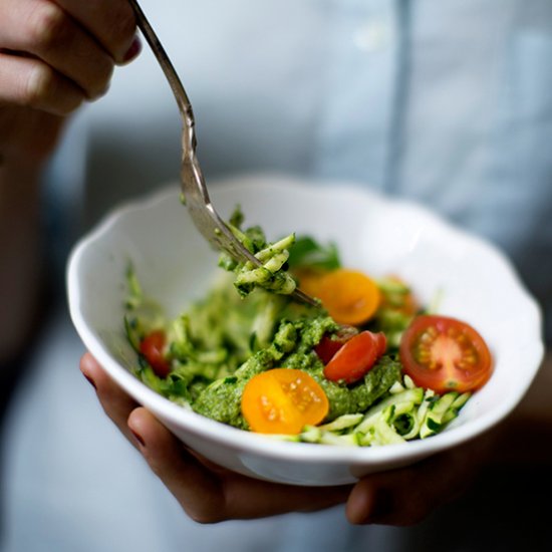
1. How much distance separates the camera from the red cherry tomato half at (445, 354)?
Looking through the camera, the red cherry tomato half at (445, 354) is about 39.8 centimetres away.
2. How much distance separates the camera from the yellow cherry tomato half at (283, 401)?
Looking through the camera, the yellow cherry tomato half at (283, 401) is about 35.7 centimetres away.
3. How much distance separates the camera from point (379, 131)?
Looking through the camera, point (379, 131) is about 49.8 centimetres away.
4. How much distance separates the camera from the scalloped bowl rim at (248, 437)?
Looking through the camera, the scalloped bowl rim at (248, 437) is about 33.3 centimetres away.
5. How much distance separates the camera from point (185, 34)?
Looking through the camera, point (185, 34) is about 49.3 centimetres away.
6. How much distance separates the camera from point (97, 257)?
Looking through the camera, point (97, 257) is about 42.2 centimetres away.
